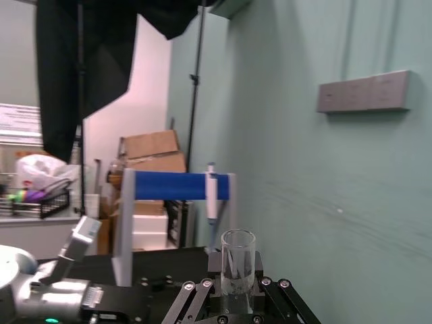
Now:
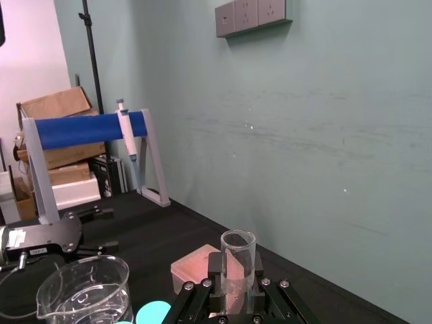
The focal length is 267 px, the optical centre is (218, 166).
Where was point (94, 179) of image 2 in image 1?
[165, 216]
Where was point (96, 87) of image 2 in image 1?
[189, 138]
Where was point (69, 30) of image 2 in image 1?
[176, 80]
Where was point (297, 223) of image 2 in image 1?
out of view
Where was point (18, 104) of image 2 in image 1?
[122, 138]
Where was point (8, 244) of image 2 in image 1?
[85, 302]
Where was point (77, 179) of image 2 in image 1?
[150, 213]
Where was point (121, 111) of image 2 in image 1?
[210, 174]
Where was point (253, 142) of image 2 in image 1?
[339, 227]
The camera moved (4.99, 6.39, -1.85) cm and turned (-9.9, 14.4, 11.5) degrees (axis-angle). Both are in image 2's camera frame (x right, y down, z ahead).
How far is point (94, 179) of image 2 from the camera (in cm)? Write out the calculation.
In image 1: (165, 216)
Lens distortion: small
Without the rotation = (165, 216) rotated by (9.9, -14.4, -11.5) degrees = (100, 189)
Disparity in y = 189 - 179 = 10 px
Pixels from centre = 189 - 166 = 23 px
Depth = (focal length × move down - pixels from centre × move ahead) / disparity = (267 × 6.39 - 23 × (-1.85)) / 10 = (1706.13 - (-42.55)) / 10 = 1748.68 / 10 = 174.9 cm
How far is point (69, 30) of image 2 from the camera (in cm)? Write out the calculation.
In image 1: (176, 80)
Lens distortion: small
Without the rotation = (176, 80) rotated by (9.9, -14.4, -11.5) degrees = (72, 35)
Disparity in y = 35 - 30 = 5 px, too small to triangulate
Estimated depth ≈ 215.4 cm
